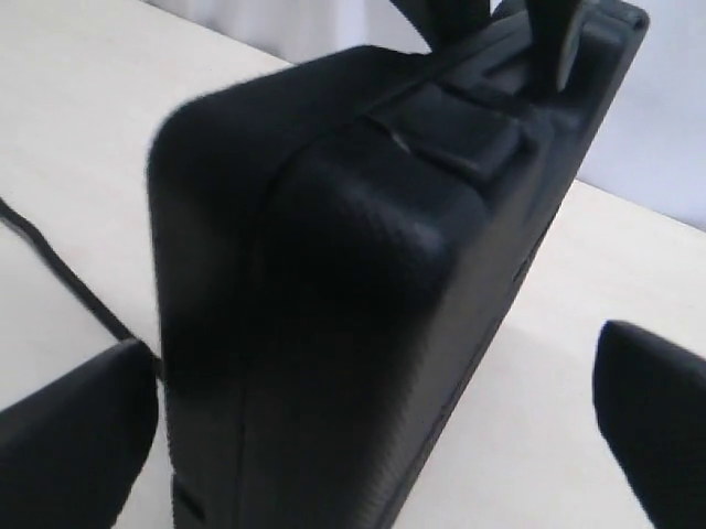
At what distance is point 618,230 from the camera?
2.026 feet

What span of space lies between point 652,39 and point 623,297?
0.250 meters

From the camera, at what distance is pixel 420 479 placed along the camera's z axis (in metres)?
0.311

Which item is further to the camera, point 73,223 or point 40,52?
point 40,52

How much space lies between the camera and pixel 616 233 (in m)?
0.613

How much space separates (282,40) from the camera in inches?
25.41

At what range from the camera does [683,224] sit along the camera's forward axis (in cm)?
63.7

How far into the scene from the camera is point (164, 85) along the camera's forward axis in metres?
0.550

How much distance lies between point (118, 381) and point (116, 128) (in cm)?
41.9

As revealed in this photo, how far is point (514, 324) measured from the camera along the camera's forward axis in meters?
0.441

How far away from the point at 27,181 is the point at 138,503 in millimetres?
252

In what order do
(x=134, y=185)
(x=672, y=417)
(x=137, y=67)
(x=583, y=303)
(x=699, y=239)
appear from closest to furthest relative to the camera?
1. (x=672, y=417)
2. (x=134, y=185)
3. (x=583, y=303)
4. (x=137, y=67)
5. (x=699, y=239)

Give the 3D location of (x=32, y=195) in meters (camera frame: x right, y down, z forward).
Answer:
(-0.223, -0.033, 0.383)

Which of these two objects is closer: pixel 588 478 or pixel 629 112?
pixel 588 478

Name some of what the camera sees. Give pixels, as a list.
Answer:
- case (330, 274)

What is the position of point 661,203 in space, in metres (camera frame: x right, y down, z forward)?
(0.352, -0.046, 0.623)

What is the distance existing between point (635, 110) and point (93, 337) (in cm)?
54.9

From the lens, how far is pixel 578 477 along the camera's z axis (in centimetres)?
34.6
